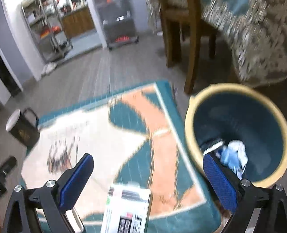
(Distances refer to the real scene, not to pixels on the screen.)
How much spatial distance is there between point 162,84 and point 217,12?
0.934 ft

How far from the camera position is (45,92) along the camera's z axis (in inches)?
44.64

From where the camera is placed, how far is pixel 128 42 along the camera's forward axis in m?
1.357

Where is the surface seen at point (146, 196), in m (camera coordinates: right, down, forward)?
(0.003, 0.127, 0.191)

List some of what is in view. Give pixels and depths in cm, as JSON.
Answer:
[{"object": "yellow-rimmed blue plastic bin", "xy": [238, 128], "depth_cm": 35.4}]

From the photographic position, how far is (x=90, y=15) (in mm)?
2357

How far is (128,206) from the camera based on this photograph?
7.19 inches

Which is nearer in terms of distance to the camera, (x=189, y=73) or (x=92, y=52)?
(x=189, y=73)

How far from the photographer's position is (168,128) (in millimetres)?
290

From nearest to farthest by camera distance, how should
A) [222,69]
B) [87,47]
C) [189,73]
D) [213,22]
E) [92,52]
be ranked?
[213,22] < [189,73] < [222,69] < [92,52] < [87,47]

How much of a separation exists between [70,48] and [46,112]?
6.234 ft

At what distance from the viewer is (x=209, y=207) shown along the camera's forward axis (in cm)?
16.9

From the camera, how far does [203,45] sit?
105.8 centimetres

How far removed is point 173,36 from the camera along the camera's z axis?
2.419 feet

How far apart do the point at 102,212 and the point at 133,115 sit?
0.769ft

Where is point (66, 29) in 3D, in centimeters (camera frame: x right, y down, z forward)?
(-188.9, -212.7, 242.2)

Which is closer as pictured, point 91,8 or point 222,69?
point 222,69

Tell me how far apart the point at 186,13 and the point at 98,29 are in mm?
1282
